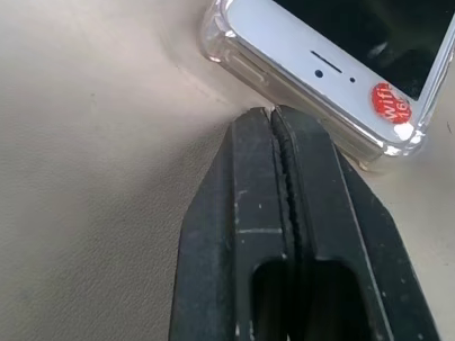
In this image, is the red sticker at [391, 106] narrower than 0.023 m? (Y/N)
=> Y
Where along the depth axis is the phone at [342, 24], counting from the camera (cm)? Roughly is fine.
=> Seen from the camera, the phone at [342, 24] lies at a depth of 12 cm.
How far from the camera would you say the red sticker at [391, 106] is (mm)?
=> The estimated depth of the red sticker at [391, 106] from the camera is 108 mm.
